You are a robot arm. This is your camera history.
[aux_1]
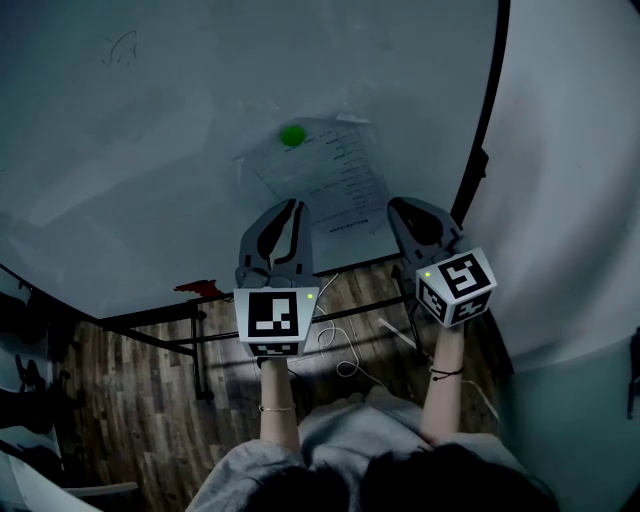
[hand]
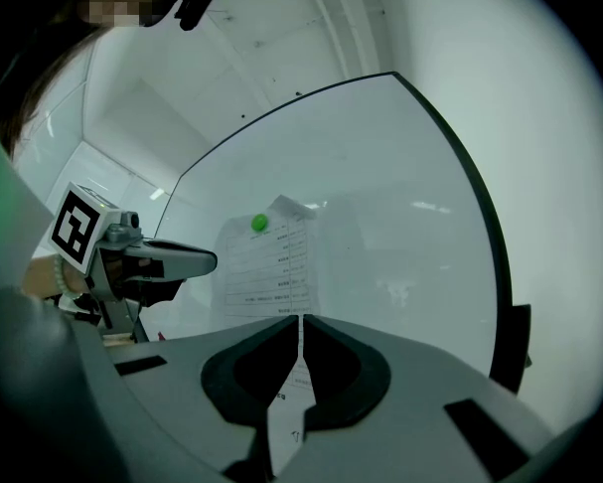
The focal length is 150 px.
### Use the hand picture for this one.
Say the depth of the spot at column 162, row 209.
206.6 cm

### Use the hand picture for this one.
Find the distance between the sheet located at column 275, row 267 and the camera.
19.8 cm

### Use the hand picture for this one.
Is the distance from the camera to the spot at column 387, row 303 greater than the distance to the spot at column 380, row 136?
no

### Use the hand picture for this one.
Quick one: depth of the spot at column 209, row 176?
47.0 cm

